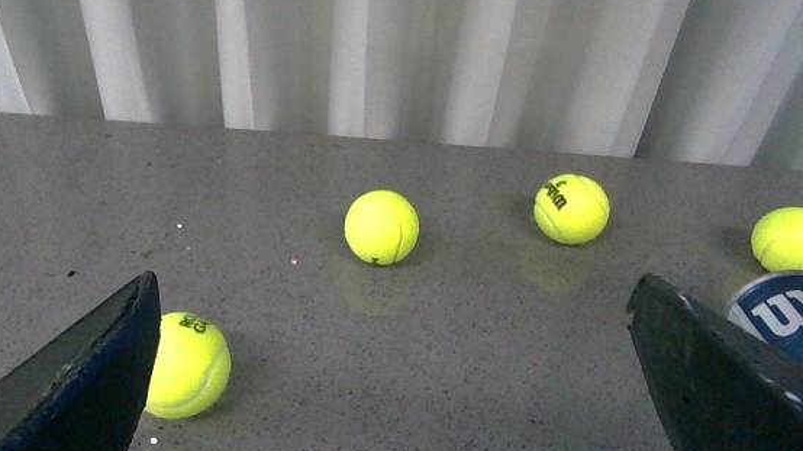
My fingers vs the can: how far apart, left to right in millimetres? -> Around 273 mm to the right.
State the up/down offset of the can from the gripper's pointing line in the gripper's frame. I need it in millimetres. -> Just 194 mm down.
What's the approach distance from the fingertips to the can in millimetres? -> The can is 206 mm ahead.
